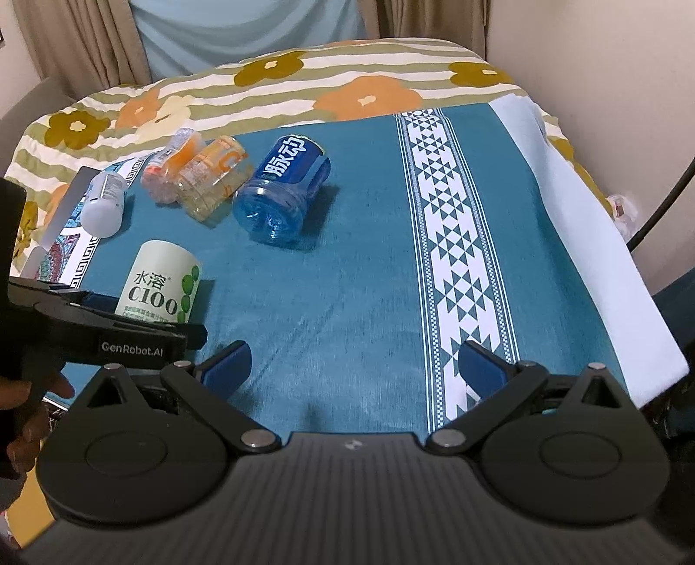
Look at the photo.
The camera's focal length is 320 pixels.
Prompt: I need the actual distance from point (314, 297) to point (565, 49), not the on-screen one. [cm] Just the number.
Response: 96.7

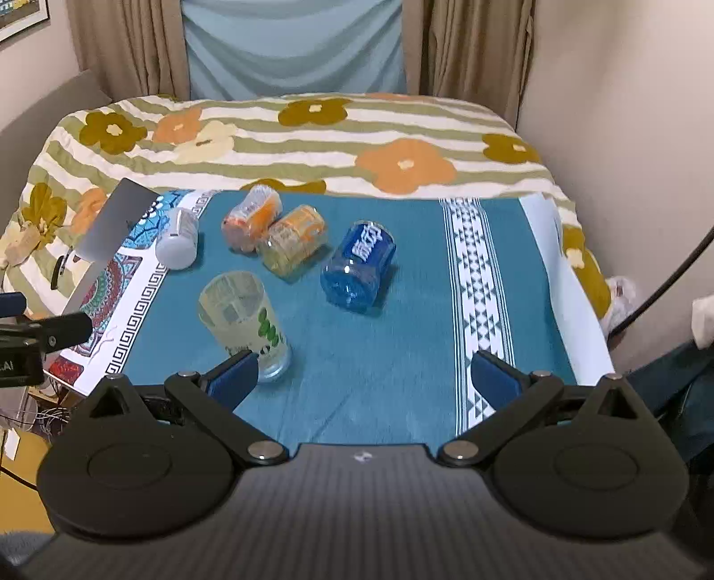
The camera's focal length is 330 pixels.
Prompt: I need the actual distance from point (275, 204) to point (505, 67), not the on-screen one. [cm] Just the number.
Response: 135.2

